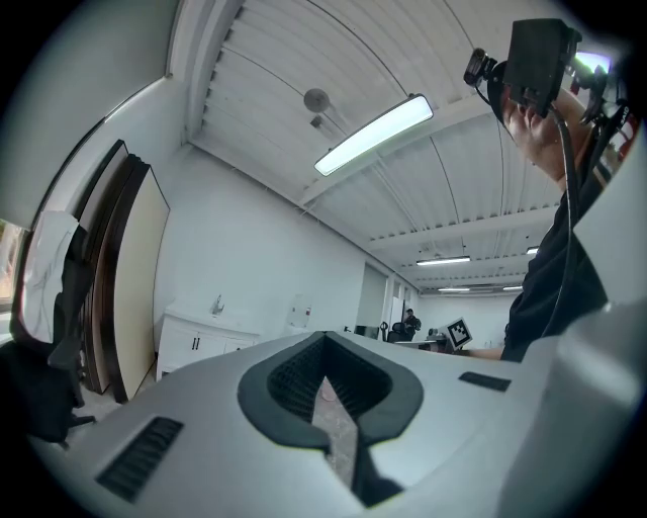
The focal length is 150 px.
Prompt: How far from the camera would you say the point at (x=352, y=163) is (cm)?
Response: 161.9

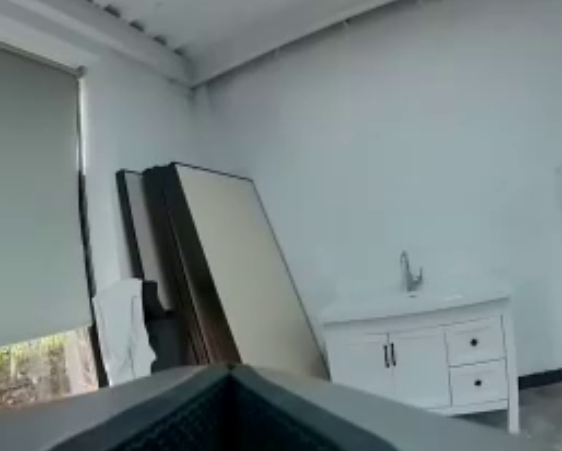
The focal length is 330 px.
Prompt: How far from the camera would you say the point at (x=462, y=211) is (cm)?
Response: 204.6

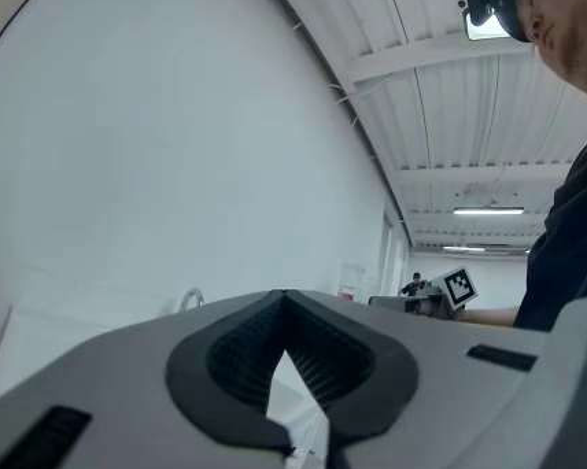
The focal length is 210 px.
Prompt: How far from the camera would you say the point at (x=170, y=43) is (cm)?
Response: 50.4

